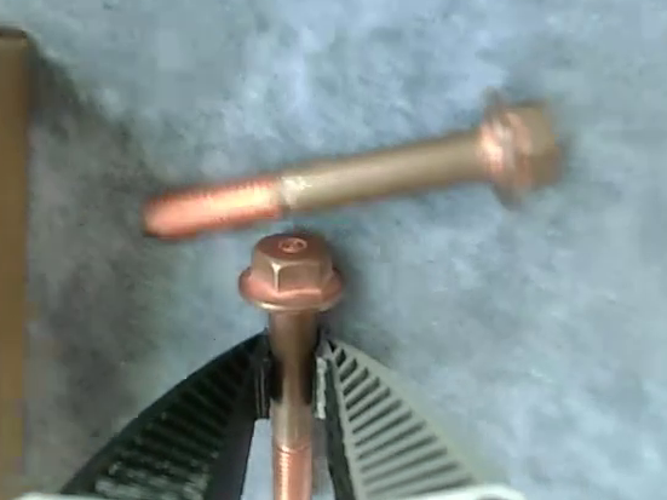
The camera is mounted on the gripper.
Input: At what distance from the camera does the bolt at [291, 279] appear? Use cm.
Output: 10.4 cm
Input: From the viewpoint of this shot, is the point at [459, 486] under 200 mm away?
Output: yes
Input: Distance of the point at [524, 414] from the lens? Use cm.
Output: 13.3 cm
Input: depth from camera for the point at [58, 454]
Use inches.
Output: 5.5 in
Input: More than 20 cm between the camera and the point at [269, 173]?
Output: no
